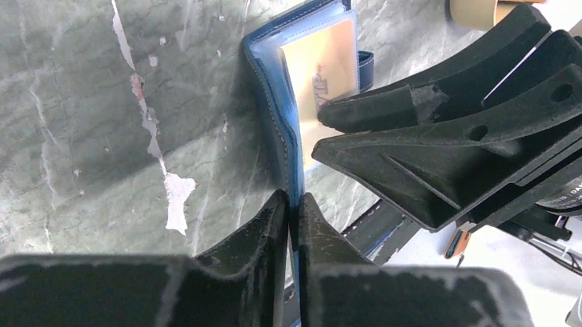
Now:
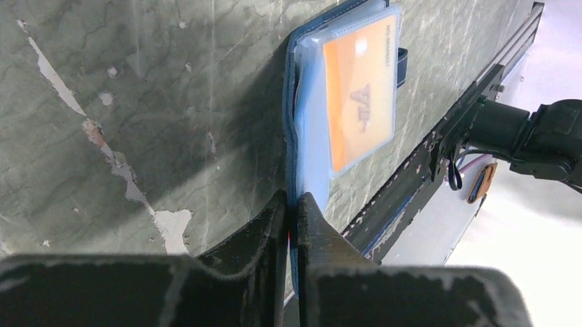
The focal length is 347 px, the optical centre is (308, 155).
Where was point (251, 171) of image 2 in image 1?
[252, 160]
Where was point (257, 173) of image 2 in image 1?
[256, 164]
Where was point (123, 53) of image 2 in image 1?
[174, 28]
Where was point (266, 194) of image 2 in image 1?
[262, 186]
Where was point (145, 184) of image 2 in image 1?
[164, 144]
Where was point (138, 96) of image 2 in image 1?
[177, 65]
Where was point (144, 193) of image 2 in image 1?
[162, 151]
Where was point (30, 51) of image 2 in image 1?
[110, 9]
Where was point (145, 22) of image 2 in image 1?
[195, 9]
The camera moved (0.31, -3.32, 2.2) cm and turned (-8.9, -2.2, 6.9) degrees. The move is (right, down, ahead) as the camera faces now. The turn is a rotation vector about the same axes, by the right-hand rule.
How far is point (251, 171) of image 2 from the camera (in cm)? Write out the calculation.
Same point in image 1: (252, 160)
Lens distortion: small
With the camera's turn undone = (252, 160) rotated by (8.9, 2.2, -6.9) degrees = (263, 112)
Parallax in y = 112 - 171 = -59 px
Pixels from centre = 112 - 155 = -43 px
Depth = (focal length × move down - pixels from centre × move ahead) / parallax = (347 × (-3.32) - (-43) × 2.2) / (-59) = (-1152.04 - (-94.6)) / (-59) = -1057.44 / (-59) = 17.9 cm
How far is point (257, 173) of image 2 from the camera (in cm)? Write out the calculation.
Same point in image 1: (256, 164)
Lens distortion: small
With the camera's turn undone = (256, 164) rotated by (8.9, 2.2, -6.9) degrees = (267, 115)
Parallax in y = 115 - 173 = -58 px
Pixels from centre = 115 - 155 = -40 px
Depth = (focal length × move down - pixels from centre × move ahead) / parallax = (347 × (-3.32) - (-40) × 2.2) / (-58) = (-1152.04 - (-88)) / (-58) = -1064.04 / (-58) = 18.3 cm
